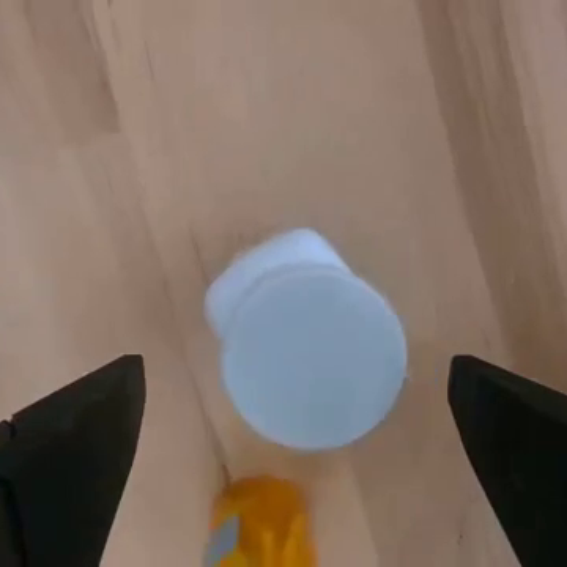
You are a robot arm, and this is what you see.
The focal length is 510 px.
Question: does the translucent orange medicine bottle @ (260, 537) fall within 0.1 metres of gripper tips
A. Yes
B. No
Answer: A

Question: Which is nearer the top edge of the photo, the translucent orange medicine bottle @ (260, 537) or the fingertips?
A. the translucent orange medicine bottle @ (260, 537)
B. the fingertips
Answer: B

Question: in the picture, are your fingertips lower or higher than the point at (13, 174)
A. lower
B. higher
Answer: A

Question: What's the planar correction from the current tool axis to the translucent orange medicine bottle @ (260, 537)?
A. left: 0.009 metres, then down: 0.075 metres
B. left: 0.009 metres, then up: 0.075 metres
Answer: A

